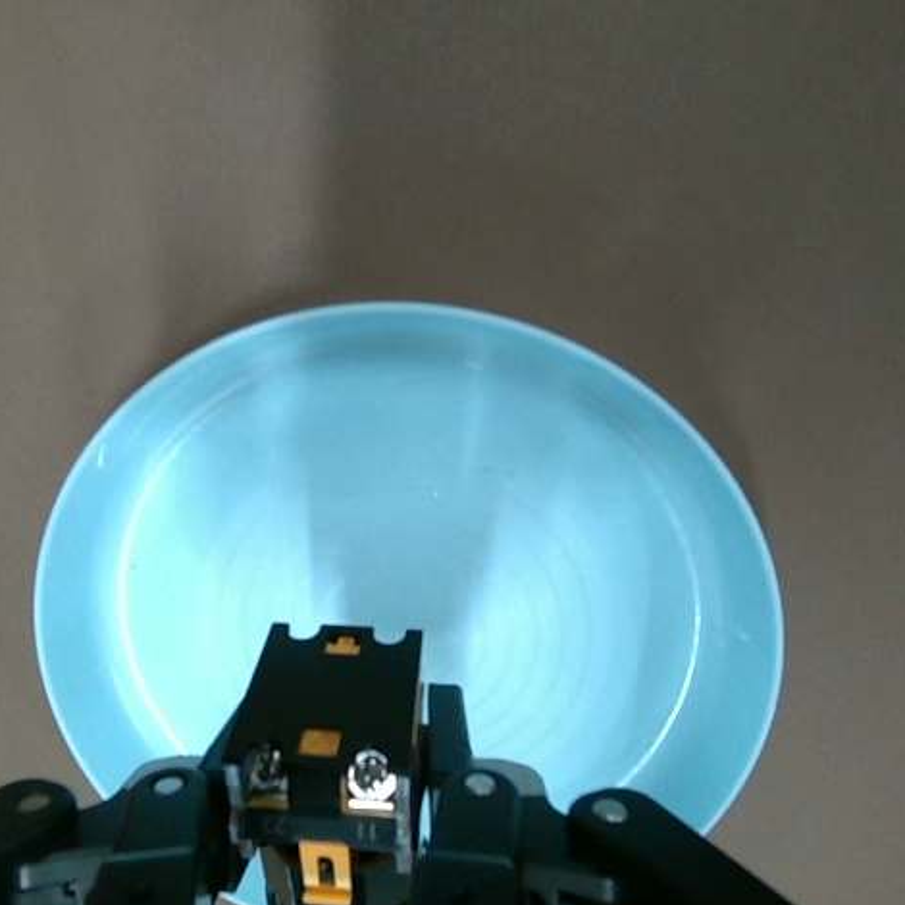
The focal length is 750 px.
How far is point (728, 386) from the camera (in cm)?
17.6
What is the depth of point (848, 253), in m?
0.164
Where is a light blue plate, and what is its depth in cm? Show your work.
Position in the image: (449, 472)
Edge pixels: (45, 536), (775, 581)
Size in pixels = √((775 - 45)² + (581 - 536)²) = 731 px
Actual size ≈ 17.5 cm
Distance = focal length × actual size / size in pixels = 750 × 17.5 / 731 = 18.0 cm
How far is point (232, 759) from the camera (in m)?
0.114
